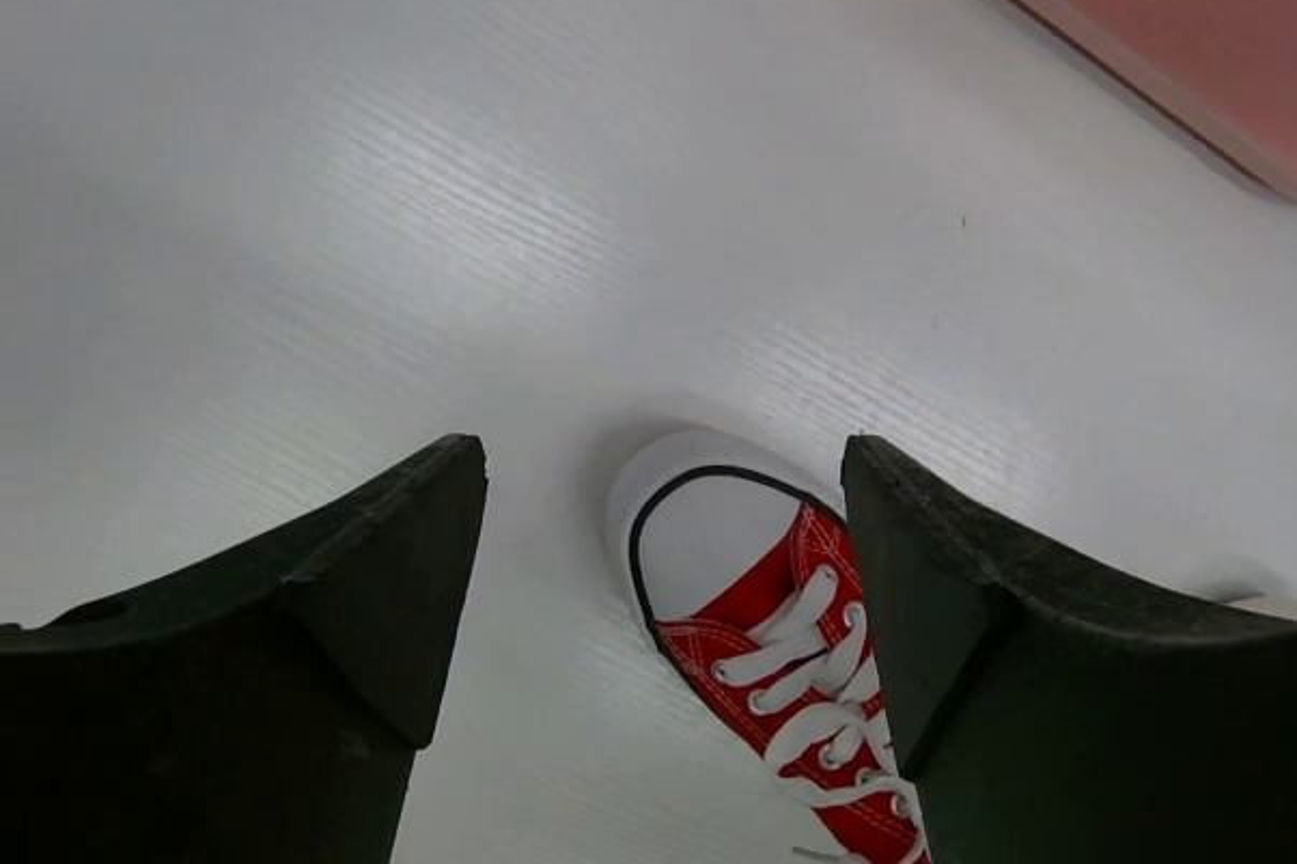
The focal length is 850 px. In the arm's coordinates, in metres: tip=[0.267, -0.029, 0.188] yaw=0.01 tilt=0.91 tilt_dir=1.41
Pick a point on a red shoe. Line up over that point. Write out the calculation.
Red shoe: at (729, 546)
Where the gripper would land: (579, 403)
Error right in the image ≈ 0.055 m
Error up in the image ≈ -0.055 m
Image right, in the arm's axes = (cos(yaw), sin(yaw)) = (cos(0.01), sin(0.01)) = (1.000, 0.010)
Image up, in the arm's axes = (-sin(yaw), cos(yaw)) = (-0.010, 1.000)
Move = error right · image right + error up · image up = 0.055 · (1.000, 0.010) + (-0.055) · (-0.010, 1.000) = (0.056, -0.054) m
Goal = tip + move = (0.267, -0.029) + (0.056, -0.054) = (0.323, -0.083) m
Length of the move = √(0.056² + (-0.054)²) = 0.078 m
Lined up already (within 0.02 m)? 0.078 ≥ 0.02, so no
